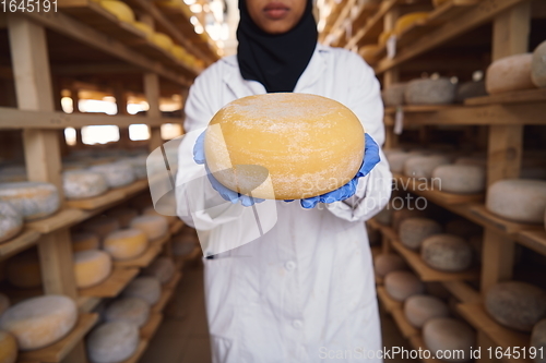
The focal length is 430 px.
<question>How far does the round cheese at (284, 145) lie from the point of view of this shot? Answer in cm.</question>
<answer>67.2cm</answer>
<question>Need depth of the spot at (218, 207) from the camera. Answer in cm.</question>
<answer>94.4cm</answer>
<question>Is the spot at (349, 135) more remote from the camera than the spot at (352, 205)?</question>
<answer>No</answer>
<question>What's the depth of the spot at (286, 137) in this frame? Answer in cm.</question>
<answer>67.1cm</answer>
